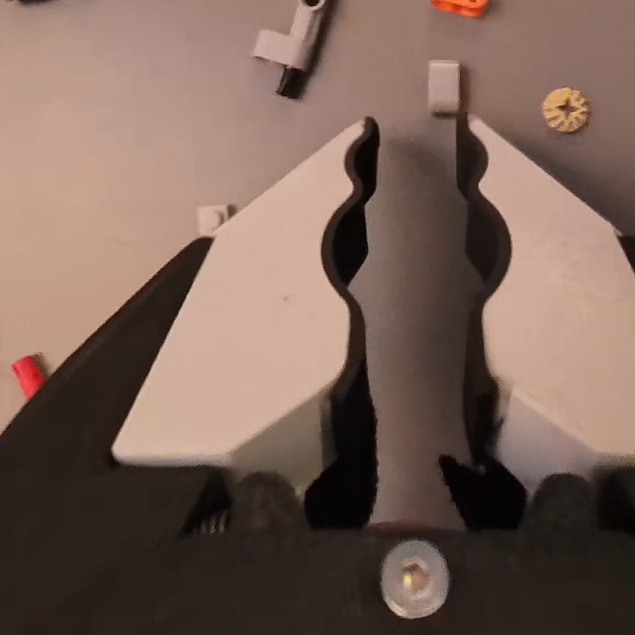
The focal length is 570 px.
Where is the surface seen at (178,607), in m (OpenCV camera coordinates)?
(-0.010, 0.023, 0.057)

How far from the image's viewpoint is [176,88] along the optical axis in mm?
160

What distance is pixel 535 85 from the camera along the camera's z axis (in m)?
0.144

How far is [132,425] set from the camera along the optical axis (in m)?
0.075

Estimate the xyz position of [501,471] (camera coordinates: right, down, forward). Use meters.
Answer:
(0.052, 0.040, 0.164)

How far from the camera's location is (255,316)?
85 mm

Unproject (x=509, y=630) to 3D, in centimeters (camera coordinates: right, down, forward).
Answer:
(1.6, 2.4, 5.1)

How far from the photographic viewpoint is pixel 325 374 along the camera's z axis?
0.250ft

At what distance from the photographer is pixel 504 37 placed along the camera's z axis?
0.143m

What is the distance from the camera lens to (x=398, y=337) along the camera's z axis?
0.534ft

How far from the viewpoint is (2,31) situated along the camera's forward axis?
16.4cm

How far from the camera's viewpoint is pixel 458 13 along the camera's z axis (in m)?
0.144
